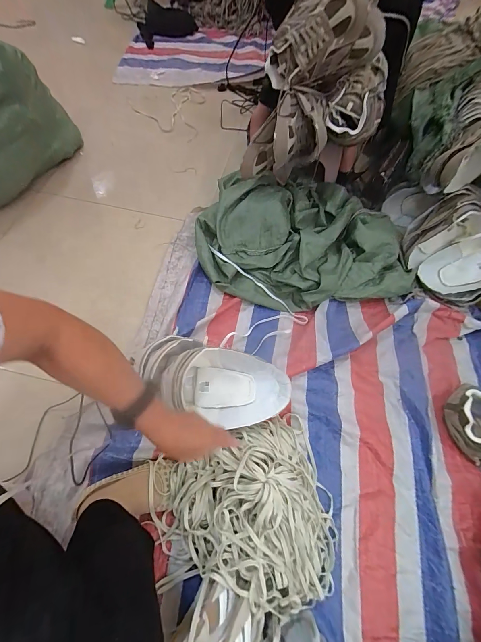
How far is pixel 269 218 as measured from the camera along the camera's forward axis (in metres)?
0.819

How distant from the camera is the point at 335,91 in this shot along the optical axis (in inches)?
28.51

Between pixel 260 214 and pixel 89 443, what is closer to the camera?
pixel 89 443

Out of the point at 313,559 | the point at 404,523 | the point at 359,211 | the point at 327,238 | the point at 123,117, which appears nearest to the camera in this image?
the point at 313,559

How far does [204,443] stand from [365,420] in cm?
43.9

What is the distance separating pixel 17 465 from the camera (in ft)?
1.929

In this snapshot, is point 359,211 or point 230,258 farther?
point 359,211

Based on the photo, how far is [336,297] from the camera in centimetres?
80.7

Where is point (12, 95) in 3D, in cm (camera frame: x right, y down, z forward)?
(-64.5, -63.7, 79.2)

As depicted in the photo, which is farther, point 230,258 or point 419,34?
point 419,34

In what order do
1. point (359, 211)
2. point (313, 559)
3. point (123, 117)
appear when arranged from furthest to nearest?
point (123, 117) → point (359, 211) → point (313, 559)

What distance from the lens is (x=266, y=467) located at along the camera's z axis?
525mm

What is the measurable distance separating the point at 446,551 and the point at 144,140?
5.220 ft

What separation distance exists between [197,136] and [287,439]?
120.1cm

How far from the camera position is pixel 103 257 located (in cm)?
89.2

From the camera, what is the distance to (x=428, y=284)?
2.750 ft

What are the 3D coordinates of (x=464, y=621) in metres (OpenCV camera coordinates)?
(0.426, 0.571, 0.533)

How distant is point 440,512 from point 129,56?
2.148 meters

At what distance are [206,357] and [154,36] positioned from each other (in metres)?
1.907

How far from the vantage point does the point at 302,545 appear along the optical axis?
51.1cm

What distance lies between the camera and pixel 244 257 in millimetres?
841

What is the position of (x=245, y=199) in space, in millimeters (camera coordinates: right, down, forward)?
(15, -361, 835)

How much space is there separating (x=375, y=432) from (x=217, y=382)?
39.1cm
